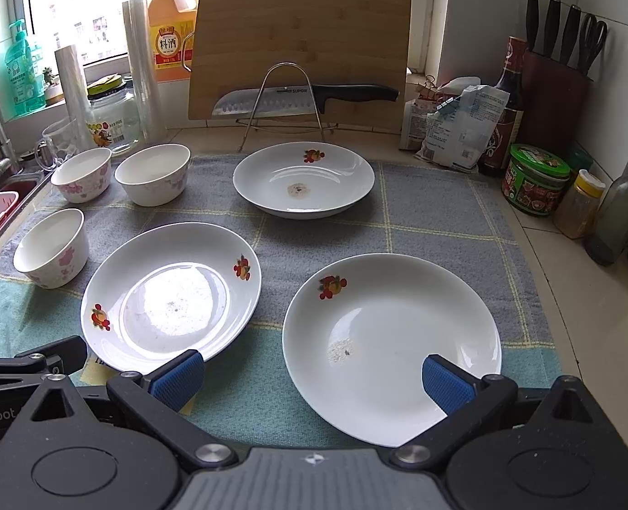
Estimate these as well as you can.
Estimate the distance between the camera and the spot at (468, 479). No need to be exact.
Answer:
~4 cm.
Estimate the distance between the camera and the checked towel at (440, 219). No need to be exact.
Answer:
~41 cm.
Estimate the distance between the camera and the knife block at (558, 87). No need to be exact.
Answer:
~38 cm.
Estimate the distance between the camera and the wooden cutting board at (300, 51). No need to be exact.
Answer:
~46 cm.
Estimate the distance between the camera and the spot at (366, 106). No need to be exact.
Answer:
~48 cm.
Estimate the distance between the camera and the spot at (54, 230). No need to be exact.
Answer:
~34 cm.
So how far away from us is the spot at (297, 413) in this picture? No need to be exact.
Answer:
~23 cm.
